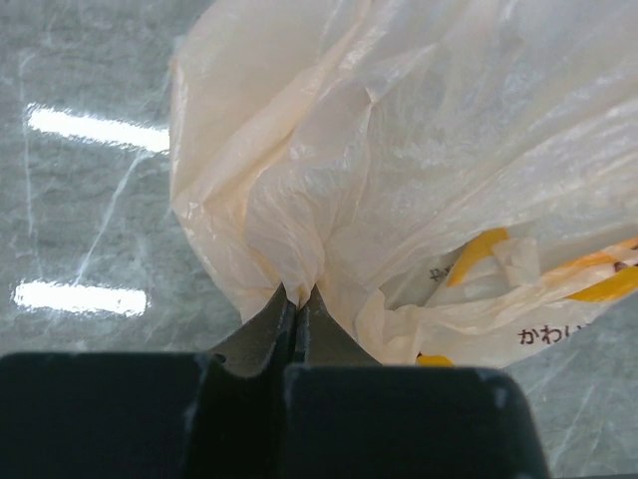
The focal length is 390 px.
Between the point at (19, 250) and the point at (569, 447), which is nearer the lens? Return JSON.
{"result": "point at (19, 250)"}
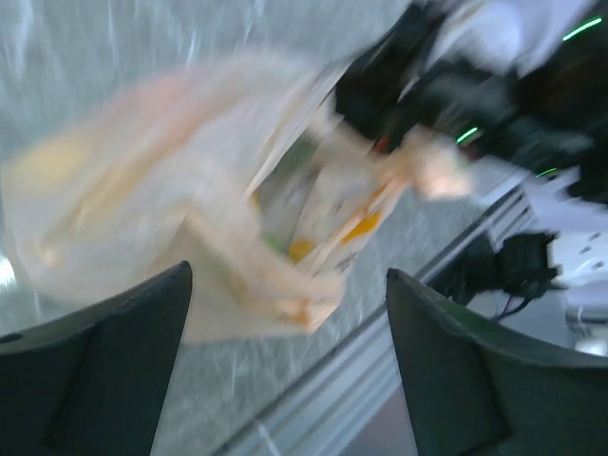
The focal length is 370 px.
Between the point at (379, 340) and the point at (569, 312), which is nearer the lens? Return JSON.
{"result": "point at (379, 340)"}
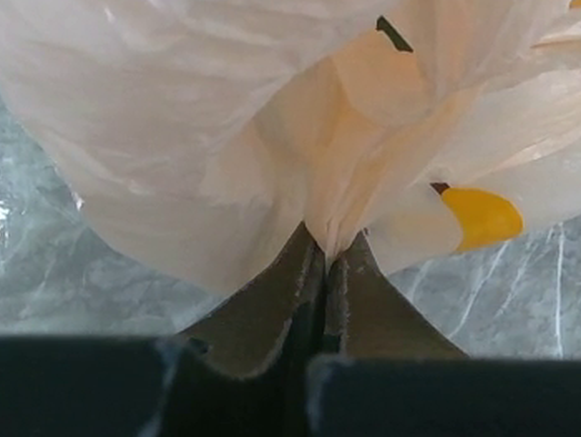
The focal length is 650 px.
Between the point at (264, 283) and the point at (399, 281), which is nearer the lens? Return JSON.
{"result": "point at (264, 283)"}
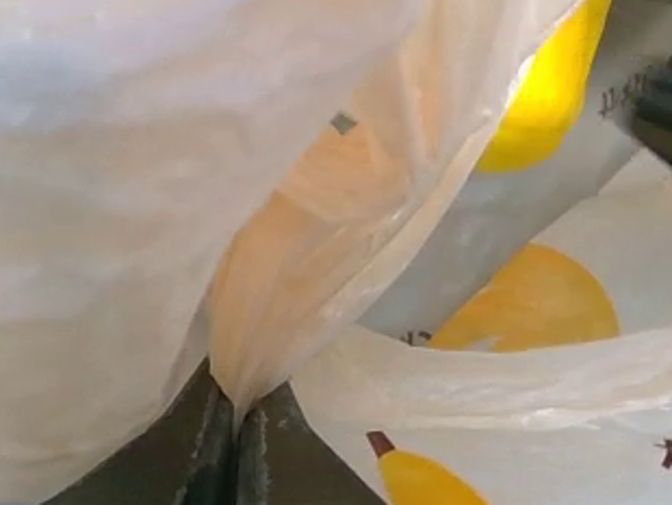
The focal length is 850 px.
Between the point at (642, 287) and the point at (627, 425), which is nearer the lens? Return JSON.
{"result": "point at (627, 425)"}
